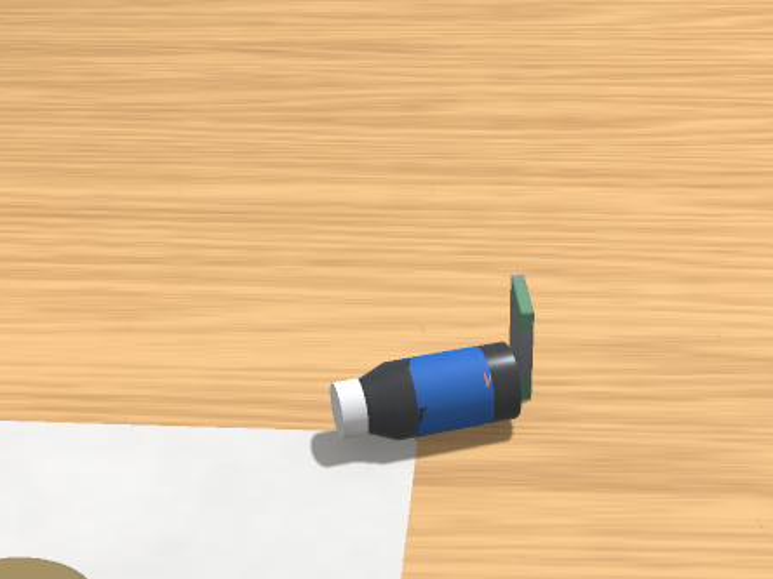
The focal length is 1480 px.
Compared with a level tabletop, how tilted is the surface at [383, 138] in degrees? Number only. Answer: 0
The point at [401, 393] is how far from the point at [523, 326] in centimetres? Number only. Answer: 8
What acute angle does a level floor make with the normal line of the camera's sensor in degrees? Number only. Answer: 31
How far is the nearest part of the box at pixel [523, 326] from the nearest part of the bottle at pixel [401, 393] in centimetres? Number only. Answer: 1
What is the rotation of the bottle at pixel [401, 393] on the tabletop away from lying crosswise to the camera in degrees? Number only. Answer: 15
